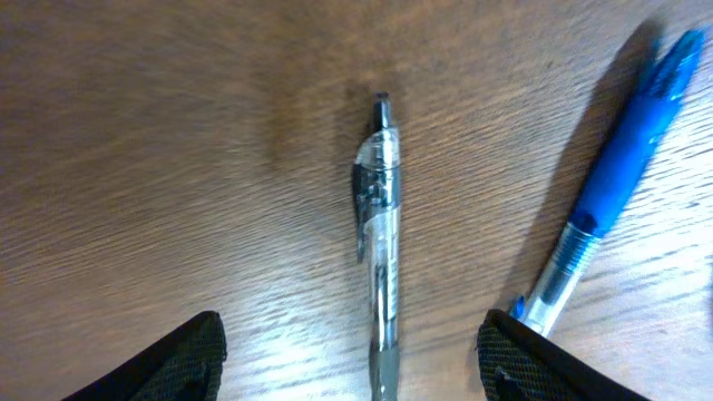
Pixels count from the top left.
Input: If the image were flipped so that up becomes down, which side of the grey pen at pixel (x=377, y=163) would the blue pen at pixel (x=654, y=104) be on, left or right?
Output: Right.
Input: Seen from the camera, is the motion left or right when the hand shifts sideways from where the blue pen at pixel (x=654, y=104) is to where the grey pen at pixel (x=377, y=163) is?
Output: Left.
